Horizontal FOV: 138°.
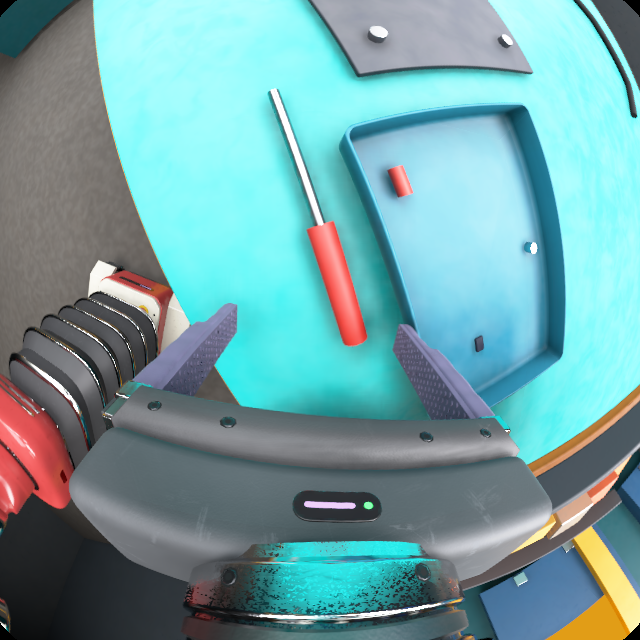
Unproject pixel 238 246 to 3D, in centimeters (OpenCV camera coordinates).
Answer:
(-6.6, -6.0, 20.3)

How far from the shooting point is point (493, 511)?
0.140 feet

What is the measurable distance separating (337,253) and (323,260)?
12mm

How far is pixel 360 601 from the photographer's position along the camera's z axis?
22mm

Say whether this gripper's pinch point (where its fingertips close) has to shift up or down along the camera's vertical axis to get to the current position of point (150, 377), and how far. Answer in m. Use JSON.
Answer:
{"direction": "down", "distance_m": 0.018}

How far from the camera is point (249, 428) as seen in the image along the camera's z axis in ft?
0.219

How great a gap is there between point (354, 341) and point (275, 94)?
0.690ft

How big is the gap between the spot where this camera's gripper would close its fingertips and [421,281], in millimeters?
102

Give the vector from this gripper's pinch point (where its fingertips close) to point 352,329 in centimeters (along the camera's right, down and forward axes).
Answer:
(2.8, 0.1, 0.4)

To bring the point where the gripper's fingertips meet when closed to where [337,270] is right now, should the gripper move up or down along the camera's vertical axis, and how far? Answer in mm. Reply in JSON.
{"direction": "up", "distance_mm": 43}

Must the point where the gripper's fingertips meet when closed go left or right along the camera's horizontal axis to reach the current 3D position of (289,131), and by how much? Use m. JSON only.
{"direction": "left", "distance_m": 0.021}

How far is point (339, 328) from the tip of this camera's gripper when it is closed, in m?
0.021

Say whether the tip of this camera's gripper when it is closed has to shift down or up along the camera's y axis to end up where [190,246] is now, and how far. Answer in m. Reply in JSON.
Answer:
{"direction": "up", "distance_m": 0.068}

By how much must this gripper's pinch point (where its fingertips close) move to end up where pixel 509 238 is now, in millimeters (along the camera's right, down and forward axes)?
(195, -90, 6)

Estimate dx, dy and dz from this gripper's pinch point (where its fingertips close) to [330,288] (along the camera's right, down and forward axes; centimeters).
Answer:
(1.0, -3.1, -0.5)

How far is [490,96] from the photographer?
0.164 m

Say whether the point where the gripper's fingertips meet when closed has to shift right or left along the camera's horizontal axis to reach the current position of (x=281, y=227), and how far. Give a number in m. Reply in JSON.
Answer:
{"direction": "left", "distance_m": 0.029}

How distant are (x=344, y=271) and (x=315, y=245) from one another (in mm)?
29

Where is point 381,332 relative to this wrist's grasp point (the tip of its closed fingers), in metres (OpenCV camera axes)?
(0.058, 0.005, 0.031)

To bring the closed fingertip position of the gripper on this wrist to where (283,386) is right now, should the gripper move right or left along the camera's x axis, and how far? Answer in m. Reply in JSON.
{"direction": "left", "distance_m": 0.033}
